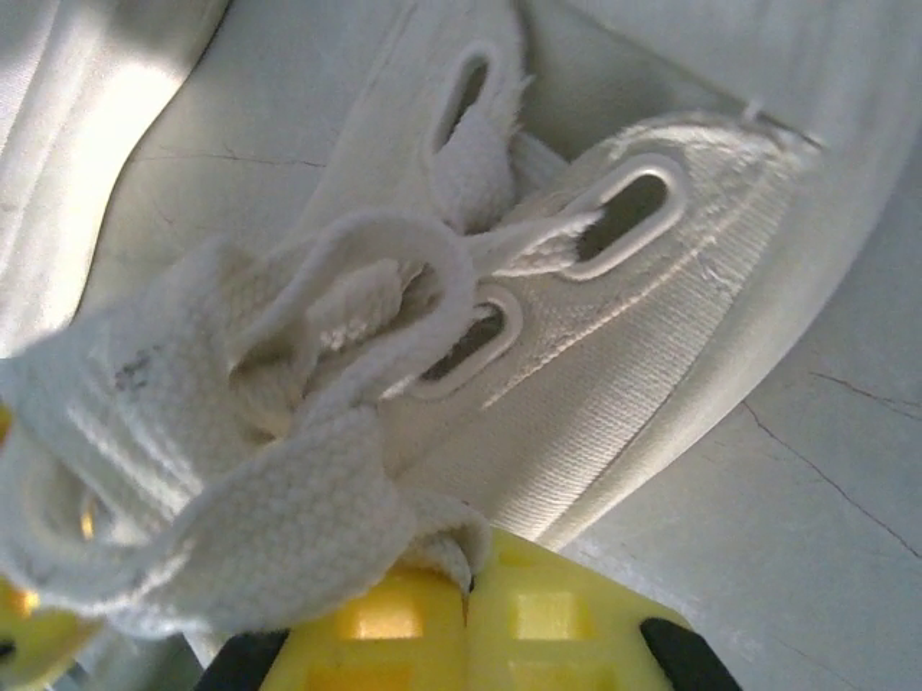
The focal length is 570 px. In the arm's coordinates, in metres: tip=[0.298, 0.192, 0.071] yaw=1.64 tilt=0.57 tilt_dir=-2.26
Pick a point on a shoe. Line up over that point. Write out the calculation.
Shoe: pixel (94, 68)
Where the gripper would land: (537, 488)
Gap right in the picture ≈ -0.135 m
Gap up in the picture ≈ 0.116 m
Picture right, in the arm's axes = (cos(yaw), sin(yaw)) = (cos(1.64), sin(1.64)) = (-0.069, 0.998)
Picture up, in the arm's axes = (-sin(yaw), cos(yaw)) = (-0.998, -0.069)
Move = gap right × picture right + gap up × picture up = -0.135 × (-0.069, 0.998) + 0.116 × (-0.998, -0.069) = (-0.106, -0.143) m
Goal = tip + move = (0.298, 0.192) + (-0.106, -0.143) = (0.192, 0.049) m
Distance to move = √((-0.106)² + (-0.143)²) = 0.178 m
Lined up to begin with (within 0.02 m)? 0.178 ≥ 0.02, so no
